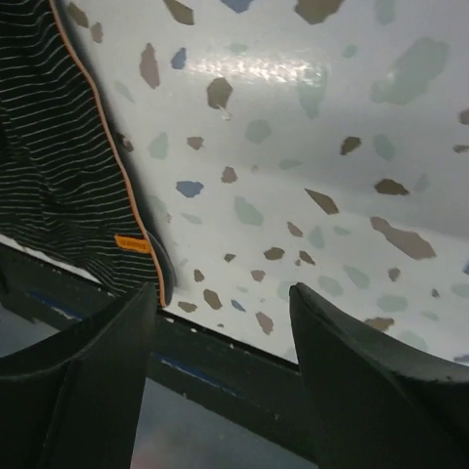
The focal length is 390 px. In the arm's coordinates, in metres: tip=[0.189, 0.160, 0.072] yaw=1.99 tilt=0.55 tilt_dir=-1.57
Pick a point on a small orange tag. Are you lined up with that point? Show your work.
Small orange tag: at (126, 243)
Where the gripper would land: (285, 206)
Gap right in the image ≈ -0.101 m
Gap up in the image ≈ -0.053 m
Image right, in the arm's axes = (cos(yaw), sin(yaw)) = (cos(1.99), sin(1.99)) = (-0.407, 0.913)
Image up, in the arm's axes = (-sin(yaw), cos(yaw)) = (-0.913, -0.407)
Move = gap right · image right + gap up · image up = -0.101 · (-0.407, 0.913) + (-0.053) · (-0.913, -0.407) = (0.089, -0.071) m
Target = tip + move = (0.189, 0.160) + (0.089, -0.071) = (0.278, 0.089) m
Length of the move = √(0.089² + (-0.071)²) = 0.114 m
Lined up (within 0.02 m)? 0.114 ≥ 0.02, so no
